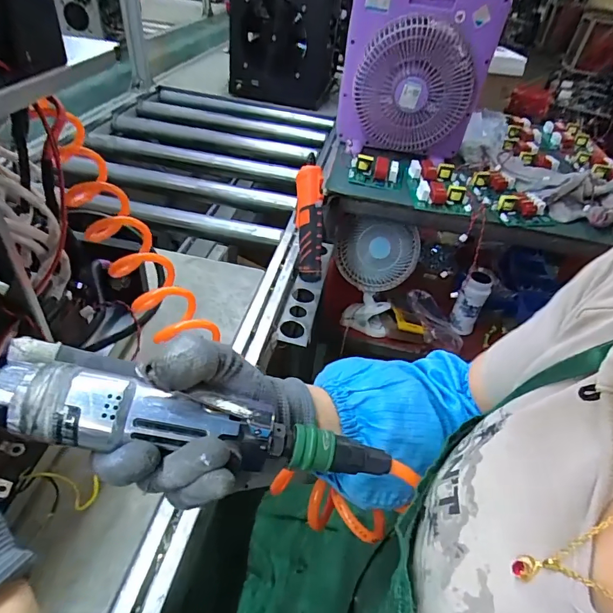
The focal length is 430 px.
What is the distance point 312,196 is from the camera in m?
0.743

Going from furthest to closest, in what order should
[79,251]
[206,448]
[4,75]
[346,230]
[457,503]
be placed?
1. [346,230]
2. [79,251]
3. [4,75]
4. [457,503]
5. [206,448]

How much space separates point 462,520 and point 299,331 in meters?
0.456

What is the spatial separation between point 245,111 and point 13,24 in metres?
1.109

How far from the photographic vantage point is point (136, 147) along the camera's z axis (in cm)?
108.1

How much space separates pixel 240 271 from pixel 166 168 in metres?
0.531

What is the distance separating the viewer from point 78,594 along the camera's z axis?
1.157 ft

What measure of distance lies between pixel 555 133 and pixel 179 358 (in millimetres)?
1445

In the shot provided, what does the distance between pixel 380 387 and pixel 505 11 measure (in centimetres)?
95.0

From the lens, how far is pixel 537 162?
3.462 ft

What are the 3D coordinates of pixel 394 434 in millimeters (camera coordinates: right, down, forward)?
(62, 91, 295)

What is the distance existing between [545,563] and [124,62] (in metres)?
1.599

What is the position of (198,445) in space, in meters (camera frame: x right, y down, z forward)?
(-0.055, 0.072, 0.214)

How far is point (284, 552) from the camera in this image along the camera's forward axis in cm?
49.6

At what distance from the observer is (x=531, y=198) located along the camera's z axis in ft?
3.015

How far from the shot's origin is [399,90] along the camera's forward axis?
0.967 m

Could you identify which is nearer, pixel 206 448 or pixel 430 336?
pixel 206 448

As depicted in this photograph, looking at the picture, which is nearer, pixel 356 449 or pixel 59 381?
pixel 59 381

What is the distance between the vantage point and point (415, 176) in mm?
987

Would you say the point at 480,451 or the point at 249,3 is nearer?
the point at 480,451

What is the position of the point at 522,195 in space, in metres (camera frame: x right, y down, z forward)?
(0.465, -0.235, 0.936)

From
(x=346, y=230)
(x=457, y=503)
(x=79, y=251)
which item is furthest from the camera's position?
(x=346, y=230)

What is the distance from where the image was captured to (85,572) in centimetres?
36.5
